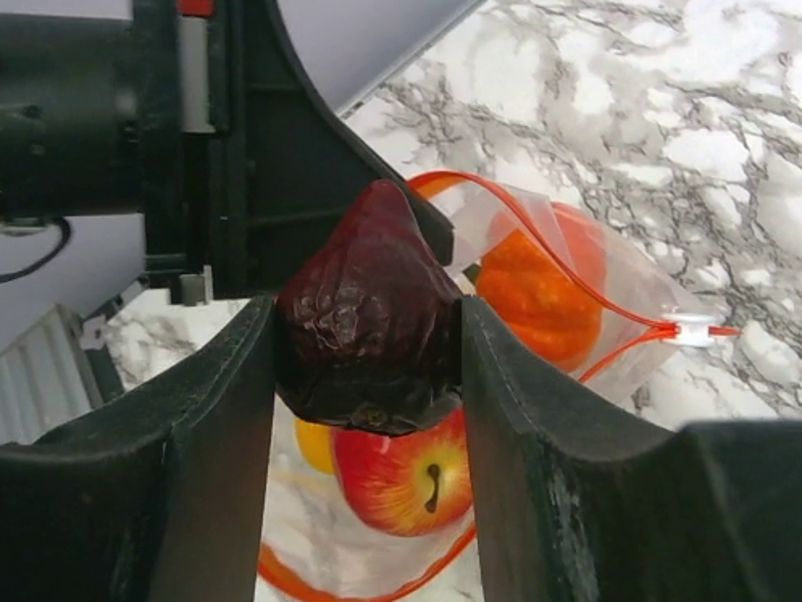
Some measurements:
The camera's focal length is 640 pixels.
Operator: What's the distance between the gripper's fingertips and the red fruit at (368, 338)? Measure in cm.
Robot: 1.9 centimetres
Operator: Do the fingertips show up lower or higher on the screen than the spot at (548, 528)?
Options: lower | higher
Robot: higher
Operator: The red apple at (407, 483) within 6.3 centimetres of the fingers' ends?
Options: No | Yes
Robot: No
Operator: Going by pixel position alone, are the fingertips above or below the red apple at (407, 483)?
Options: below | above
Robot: above
